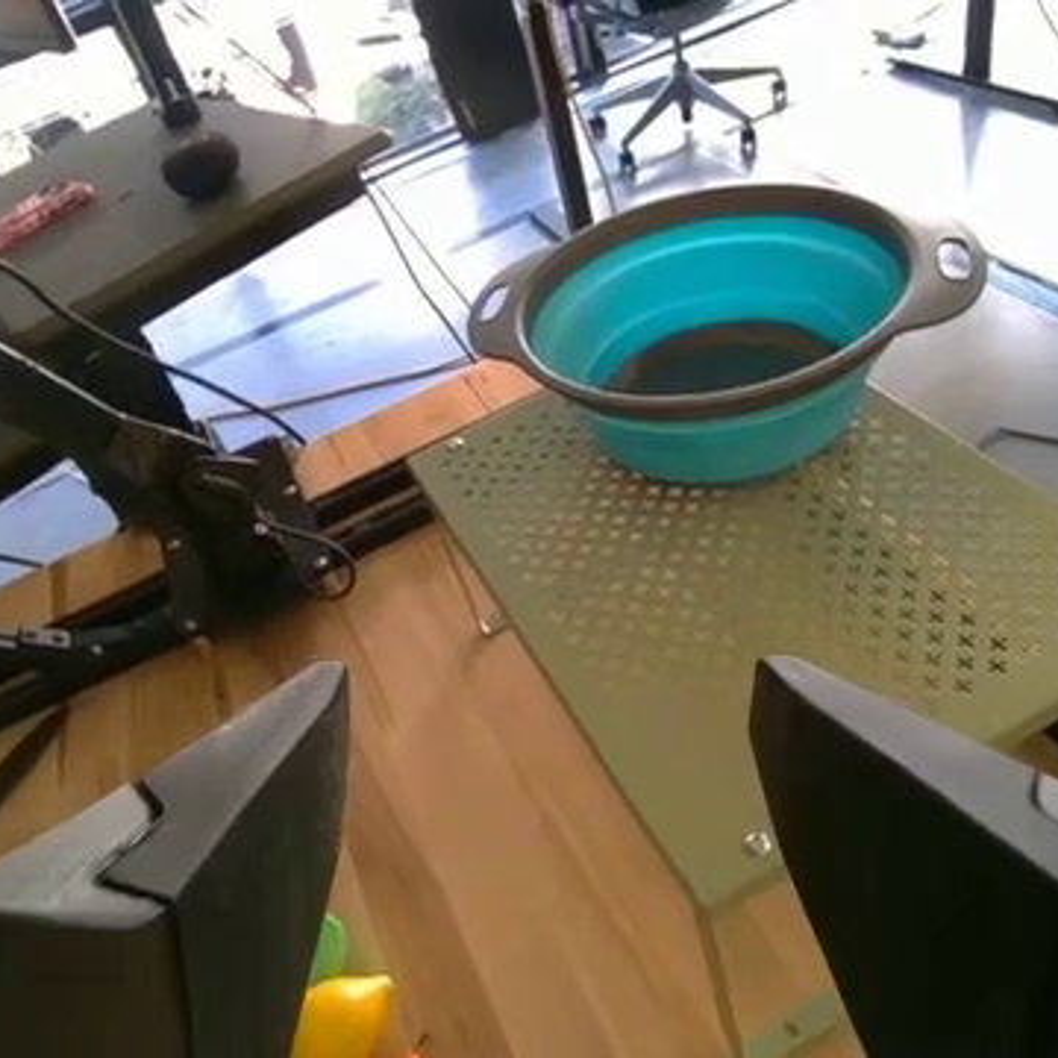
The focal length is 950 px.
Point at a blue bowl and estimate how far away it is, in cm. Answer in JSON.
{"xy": [709, 318], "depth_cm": 55.4}
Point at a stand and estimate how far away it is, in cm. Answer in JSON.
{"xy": [1050, 104], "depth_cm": 278.0}
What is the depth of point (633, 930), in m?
0.48
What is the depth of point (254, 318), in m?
3.12
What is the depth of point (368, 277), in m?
3.11
